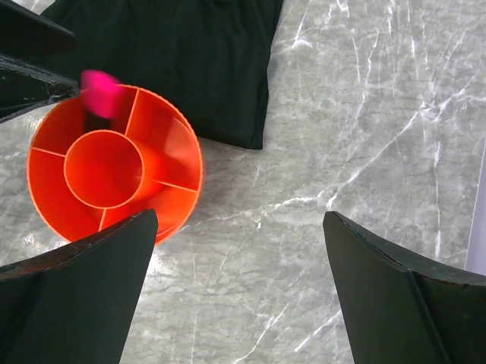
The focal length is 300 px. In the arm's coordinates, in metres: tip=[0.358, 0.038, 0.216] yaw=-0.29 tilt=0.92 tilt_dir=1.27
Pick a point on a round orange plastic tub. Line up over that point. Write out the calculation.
Round orange plastic tub: at (168, 136)
Where the gripper would land: (242, 203)
Gap right in the image ~ -0.081 m
Gap up in the image ~ 0.074 m
Image right, in the arm's axes = (cos(yaw), sin(yaw)) = (cos(-0.29), sin(-0.29)) = (0.958, -0.286)
Image up, in the arm's axes = (-sin(yaw), cos(yaw)) = (0.286, 0.958)
Move = gap right * image right + gap up * image up = -0.081 * (0.958, -0.286) + 0.074 * (0.286, 0.958) = (-0.056, 0.094) m
Goal = tip + move = (0.358, 0.038) + (-0.056, 0.094) = (0.302, 0.132) m
Distance to move = sqrt((-0.056)**2 + 0.094**2) = 0.109 m
Lined up already (within 0.02 m)? 0.109 >= 0.02, so no
